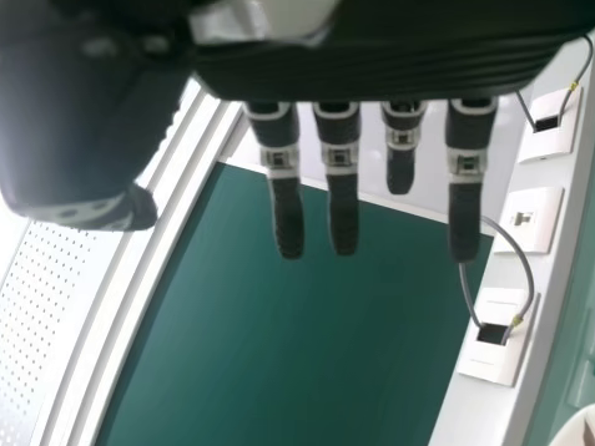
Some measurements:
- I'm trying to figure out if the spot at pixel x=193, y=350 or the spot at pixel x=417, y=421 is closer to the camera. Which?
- The spot at pixel x=417, y=421.
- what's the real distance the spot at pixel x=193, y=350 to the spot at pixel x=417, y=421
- About 31.0 cm.
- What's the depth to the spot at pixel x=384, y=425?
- About 52.4 cm.
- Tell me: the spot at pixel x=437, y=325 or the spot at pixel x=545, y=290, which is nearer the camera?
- The spot at pixel x=545, y=290.
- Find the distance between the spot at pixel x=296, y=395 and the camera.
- About 56.7 cm.
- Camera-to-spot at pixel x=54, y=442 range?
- About 62.4 cm.
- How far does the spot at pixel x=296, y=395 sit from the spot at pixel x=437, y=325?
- About 19.8 cm.
